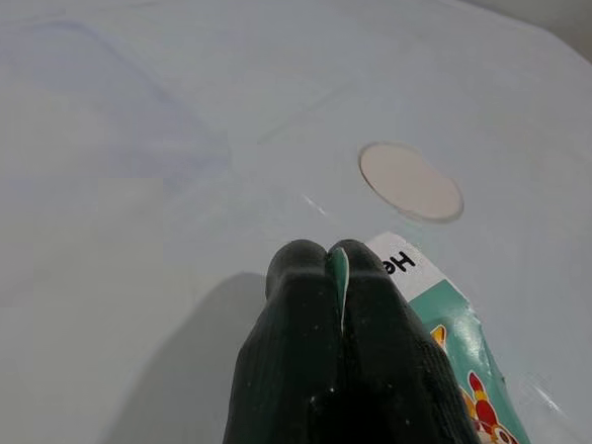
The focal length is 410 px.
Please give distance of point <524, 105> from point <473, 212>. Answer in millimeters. 162 millimeters.
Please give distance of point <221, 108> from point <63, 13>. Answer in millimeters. 86 millimeters.
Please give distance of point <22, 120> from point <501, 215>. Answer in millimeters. 182 millimeters.
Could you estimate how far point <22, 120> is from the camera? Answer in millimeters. 127 millimeters.
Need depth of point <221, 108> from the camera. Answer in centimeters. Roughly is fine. 16 centimeters.
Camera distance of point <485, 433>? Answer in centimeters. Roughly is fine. 10 centimeters.
